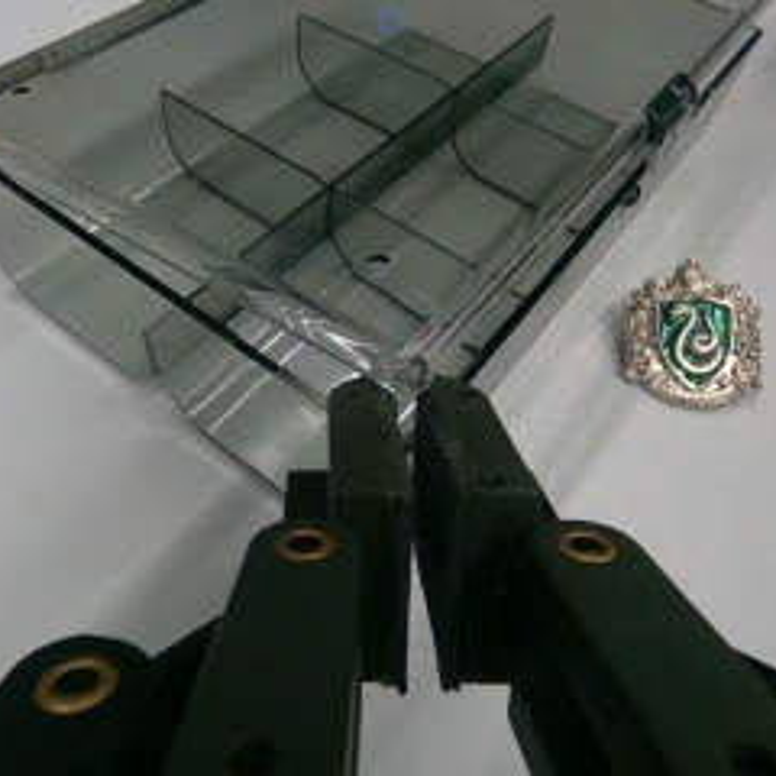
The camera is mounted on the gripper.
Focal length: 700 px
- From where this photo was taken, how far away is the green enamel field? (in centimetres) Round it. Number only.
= 18
